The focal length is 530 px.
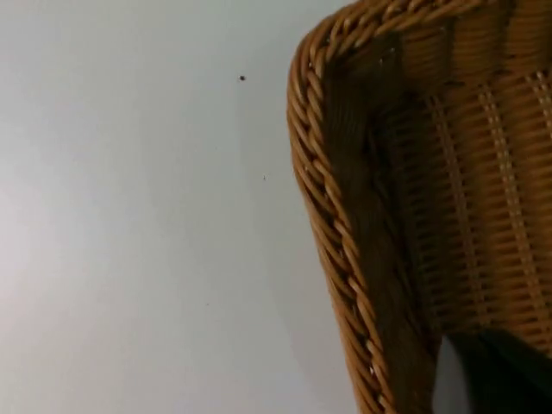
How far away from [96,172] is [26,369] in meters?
0.108

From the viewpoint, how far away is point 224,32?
0.264 meters

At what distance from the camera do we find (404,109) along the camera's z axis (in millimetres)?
242

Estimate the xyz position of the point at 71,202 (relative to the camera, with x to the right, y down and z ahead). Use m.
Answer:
(-0.106, -0.007, 0.272)

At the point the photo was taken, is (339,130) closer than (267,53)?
Yes

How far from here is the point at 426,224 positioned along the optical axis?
24.3 cm

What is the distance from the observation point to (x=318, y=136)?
195 millimetres

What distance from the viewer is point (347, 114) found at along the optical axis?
0.713 ft

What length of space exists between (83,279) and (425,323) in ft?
0.556

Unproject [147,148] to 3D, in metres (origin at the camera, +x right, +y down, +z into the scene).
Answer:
(-0.066, -0.034, 0.268)

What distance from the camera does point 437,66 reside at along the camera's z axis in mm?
224

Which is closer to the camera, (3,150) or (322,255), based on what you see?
(322,255)

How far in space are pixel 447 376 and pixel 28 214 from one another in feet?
0.763

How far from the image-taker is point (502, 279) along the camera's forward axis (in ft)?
0.783

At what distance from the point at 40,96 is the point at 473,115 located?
0.697 feet

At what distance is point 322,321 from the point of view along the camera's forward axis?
10.15 inches

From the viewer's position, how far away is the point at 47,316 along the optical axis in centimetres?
27.3

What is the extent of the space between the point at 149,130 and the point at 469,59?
0.503 ft

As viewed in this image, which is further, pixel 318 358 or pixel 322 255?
pixel 318 358

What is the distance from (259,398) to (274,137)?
0.128 meters

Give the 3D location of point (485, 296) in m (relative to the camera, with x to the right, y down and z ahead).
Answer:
(0.093, 0.036, 0.241)
